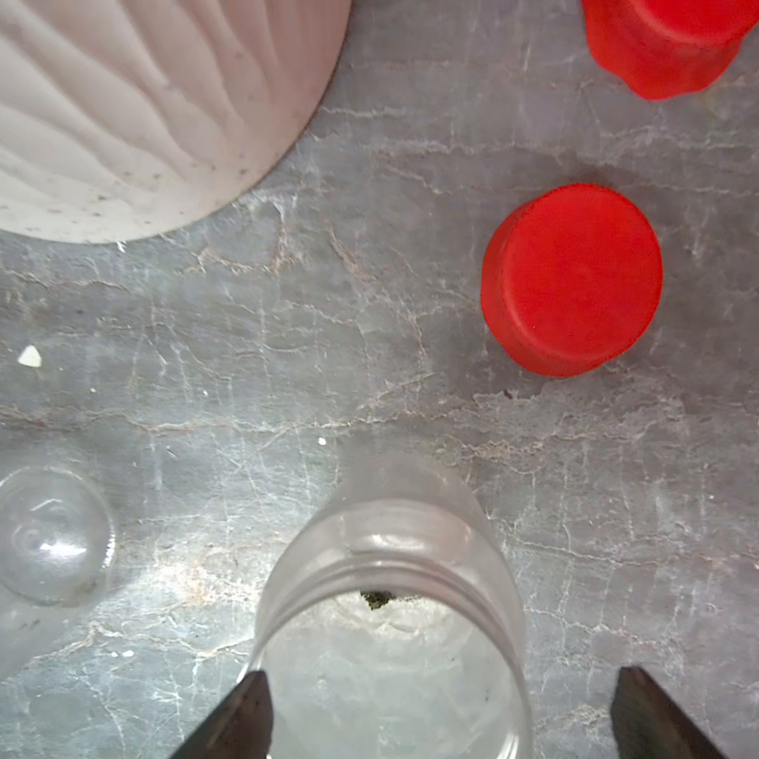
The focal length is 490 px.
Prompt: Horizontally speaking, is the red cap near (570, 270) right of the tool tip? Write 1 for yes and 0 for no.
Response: 1

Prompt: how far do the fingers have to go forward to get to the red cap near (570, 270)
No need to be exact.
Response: Approximately 13 centimeters.

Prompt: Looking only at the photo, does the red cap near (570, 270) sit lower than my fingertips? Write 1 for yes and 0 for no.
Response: 0.

